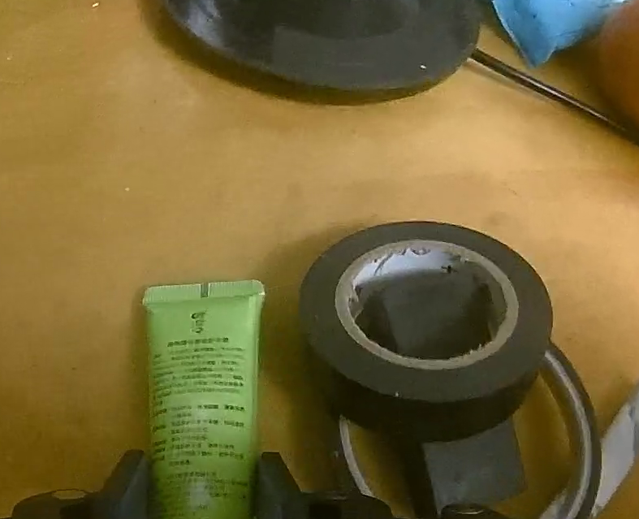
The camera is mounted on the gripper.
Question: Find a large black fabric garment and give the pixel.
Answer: No large black fabric garment in view, so I can't say.

Question: Which has more distance from the camera: pixel (481, 451) or the green tube?
Answer: Pixel (481, 451), I'd say.

Question: How far into the scene is pixel (183, 447), counting from the camera?
Answer: About 0.137m from the camera.

Question: Along the viewing direction, how far away is pixel (42, 374)?
Answer: Close to 0.170m.

Question: Point to the wooden desk.
Answer: (45, 242)

